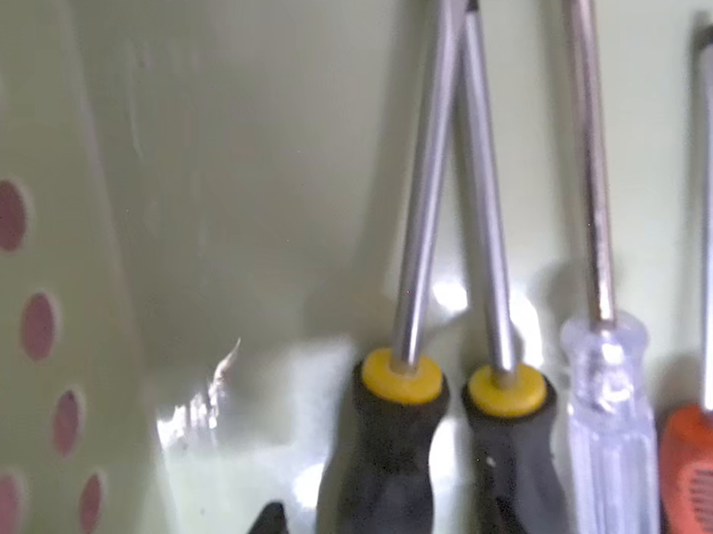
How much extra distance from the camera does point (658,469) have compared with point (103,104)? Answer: 28 mm
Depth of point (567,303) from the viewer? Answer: 106 mm
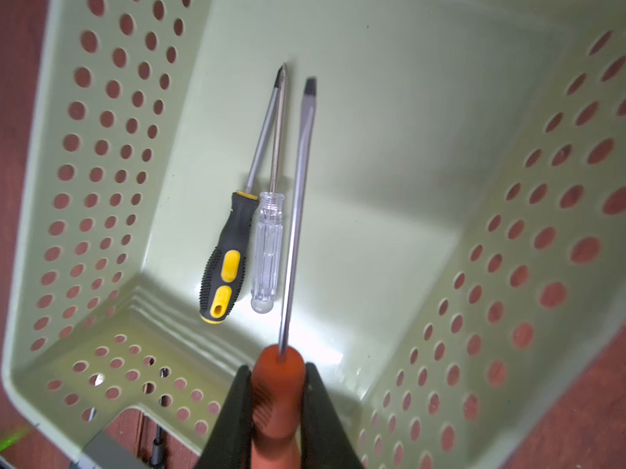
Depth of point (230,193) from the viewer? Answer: 178 mm
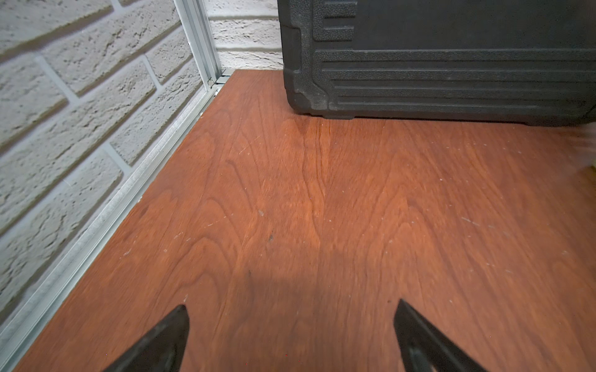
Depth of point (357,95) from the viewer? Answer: 242 mm
